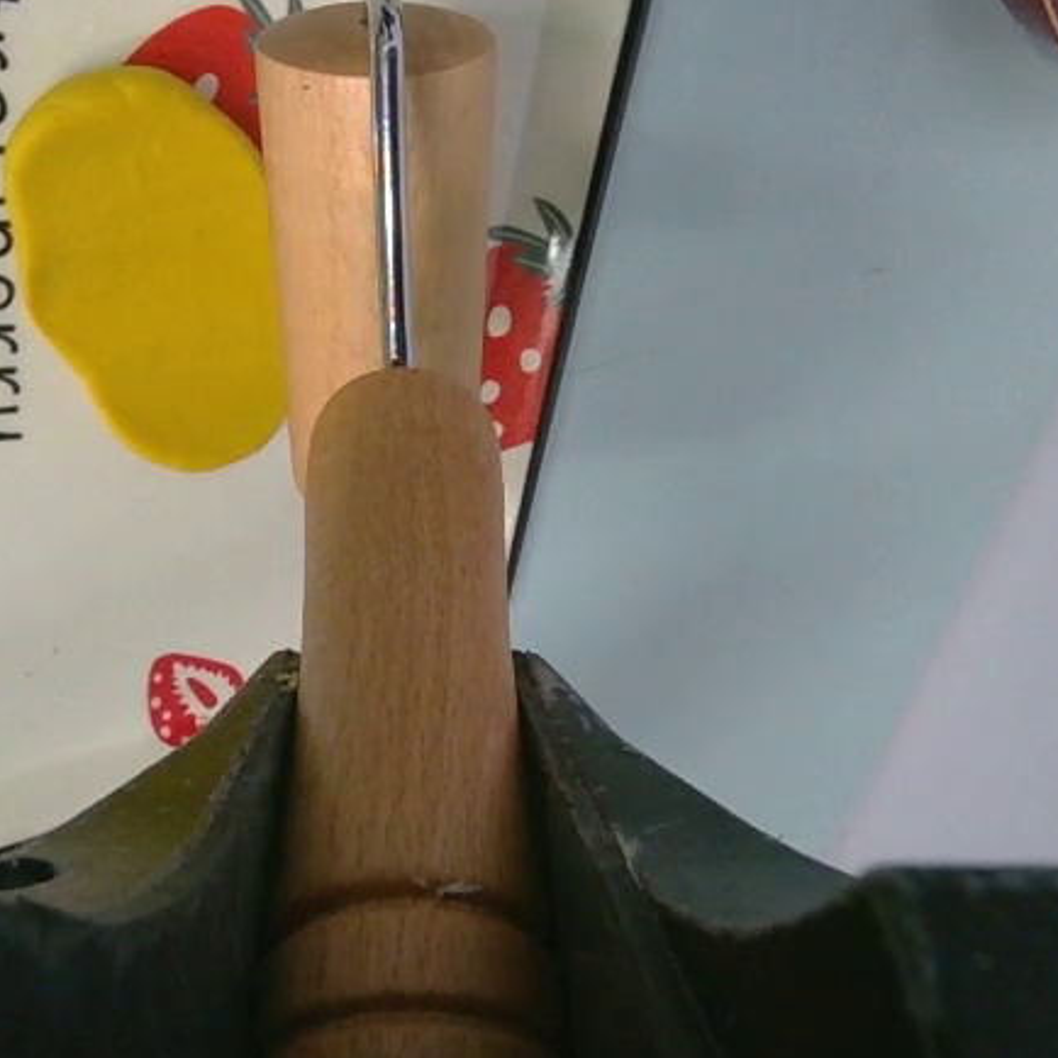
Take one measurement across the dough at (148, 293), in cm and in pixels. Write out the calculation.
Actual size ≈ 9.4 cm
Endpoints: (123, 67), (169, 469)
Size in pixels = √((169 − 123)² + (469 − 67)²) = 405 px
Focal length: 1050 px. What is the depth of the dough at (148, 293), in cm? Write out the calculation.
Depth = focal length × actual size / size in pixels = 1050 × 9.4 / 405 = 24.4 cm
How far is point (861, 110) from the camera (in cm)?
36.1
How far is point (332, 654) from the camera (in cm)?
12.0
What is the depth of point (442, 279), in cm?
18.0
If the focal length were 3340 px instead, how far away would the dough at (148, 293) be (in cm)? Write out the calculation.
Depth = focal length × actual size / size in pixels = 3340 × 9.4 / 405 = 77.5 cm
